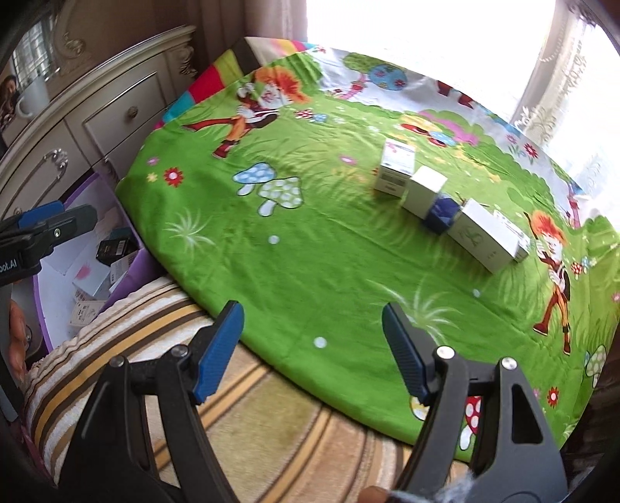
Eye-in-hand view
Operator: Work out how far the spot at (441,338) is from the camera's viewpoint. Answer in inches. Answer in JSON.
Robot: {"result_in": 7.5}
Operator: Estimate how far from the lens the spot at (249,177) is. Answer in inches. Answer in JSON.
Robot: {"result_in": 11.5}
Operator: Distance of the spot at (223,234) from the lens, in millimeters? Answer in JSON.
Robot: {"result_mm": 246}
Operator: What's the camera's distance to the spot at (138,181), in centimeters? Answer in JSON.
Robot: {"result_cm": 26.0}
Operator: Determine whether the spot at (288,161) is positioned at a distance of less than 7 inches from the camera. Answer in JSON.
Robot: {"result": false}
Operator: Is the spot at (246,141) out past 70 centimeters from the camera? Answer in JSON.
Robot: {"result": false}
